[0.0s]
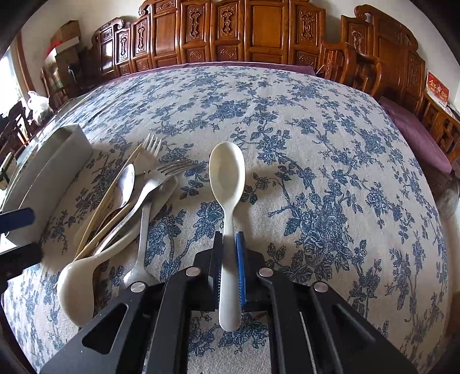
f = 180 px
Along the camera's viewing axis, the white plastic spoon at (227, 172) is 0.161m out.
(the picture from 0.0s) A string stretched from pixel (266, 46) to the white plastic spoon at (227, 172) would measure 1.068m.
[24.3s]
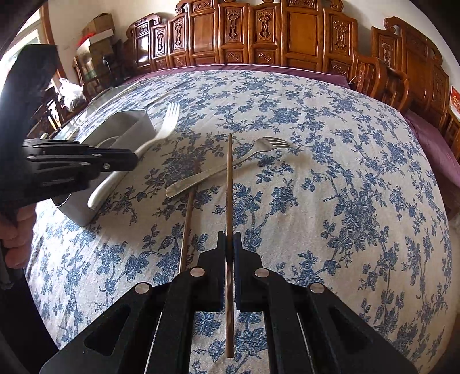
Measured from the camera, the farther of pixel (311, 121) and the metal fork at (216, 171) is pixel (311, 121).
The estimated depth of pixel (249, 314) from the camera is 0.121m.
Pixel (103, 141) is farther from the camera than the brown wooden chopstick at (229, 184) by 0.107m.
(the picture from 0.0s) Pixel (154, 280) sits 0.113m from the camera.
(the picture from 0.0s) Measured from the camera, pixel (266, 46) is 0.759m away.
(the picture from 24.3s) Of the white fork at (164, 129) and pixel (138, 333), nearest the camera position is pixel (138, 333).
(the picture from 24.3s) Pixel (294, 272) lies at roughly 0.138m from the camera.
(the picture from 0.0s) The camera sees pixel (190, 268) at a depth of 0.081m.
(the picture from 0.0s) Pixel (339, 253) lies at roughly 0.117m from the camera.
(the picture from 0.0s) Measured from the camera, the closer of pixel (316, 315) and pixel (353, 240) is pixel (316, 315).
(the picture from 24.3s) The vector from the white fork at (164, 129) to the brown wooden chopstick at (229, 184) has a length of 0.210m.
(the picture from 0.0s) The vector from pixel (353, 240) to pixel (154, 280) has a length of 0.166m.
